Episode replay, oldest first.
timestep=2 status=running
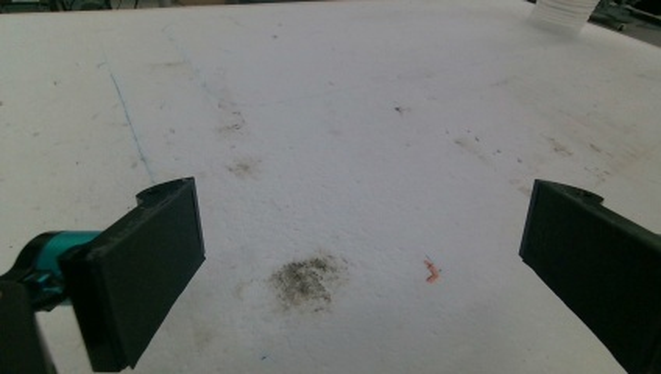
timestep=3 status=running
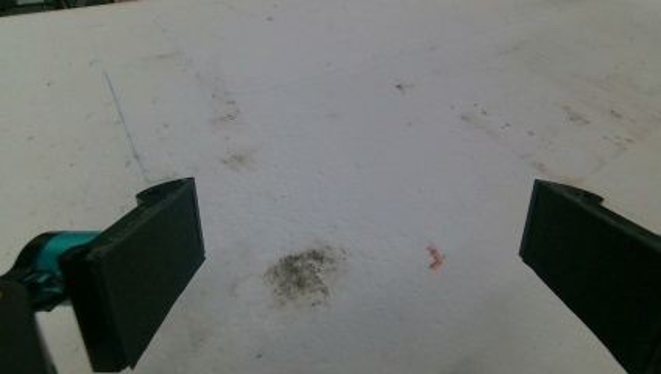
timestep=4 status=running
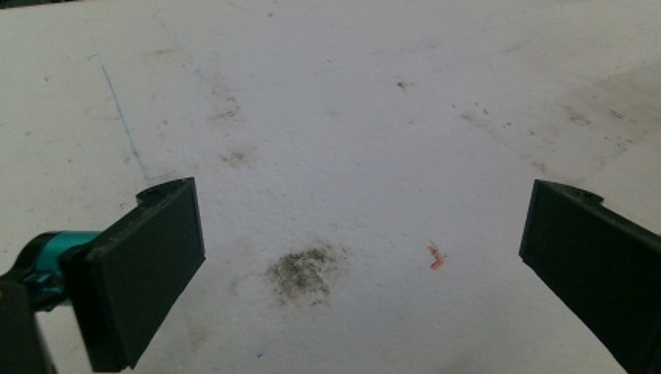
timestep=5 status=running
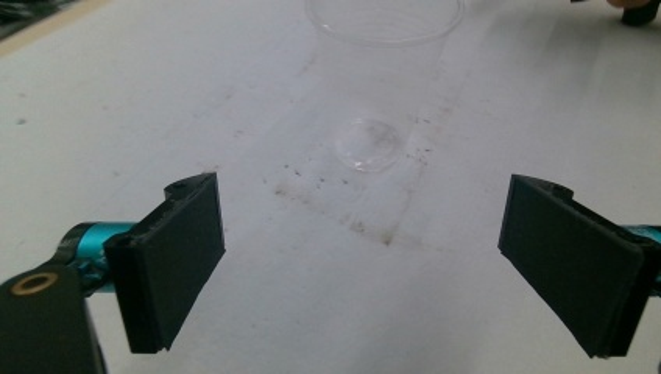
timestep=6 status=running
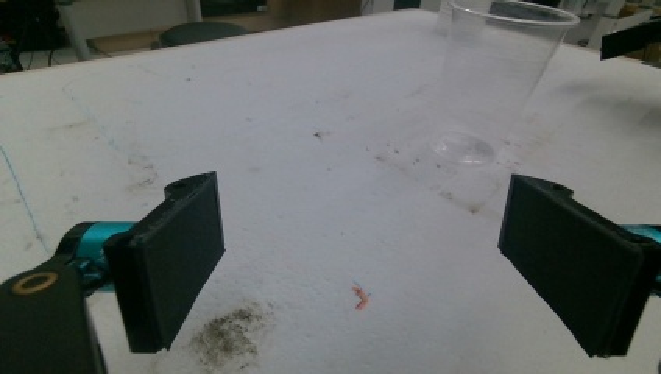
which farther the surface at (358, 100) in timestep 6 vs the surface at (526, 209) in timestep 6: the surface at (358, 100) in timestep 6
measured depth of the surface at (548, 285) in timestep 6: 83 mm
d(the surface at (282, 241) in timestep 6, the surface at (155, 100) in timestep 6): 193 mm
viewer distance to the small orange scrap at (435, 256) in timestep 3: 142 mm
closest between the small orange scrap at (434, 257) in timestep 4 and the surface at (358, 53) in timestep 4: the small orange scrap at (434, 257) in timestep 4
